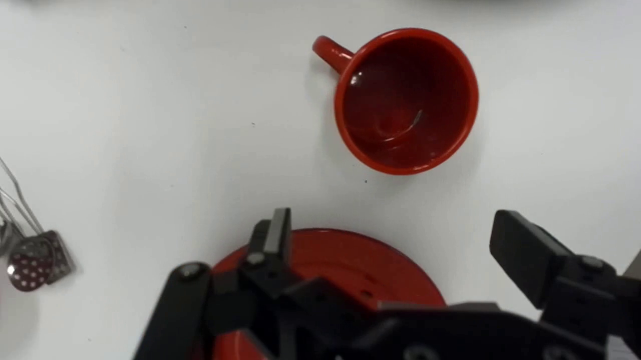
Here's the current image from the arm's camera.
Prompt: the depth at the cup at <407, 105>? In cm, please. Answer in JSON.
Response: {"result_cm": 30.6}

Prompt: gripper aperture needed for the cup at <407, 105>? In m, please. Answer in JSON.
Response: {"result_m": 0.090}

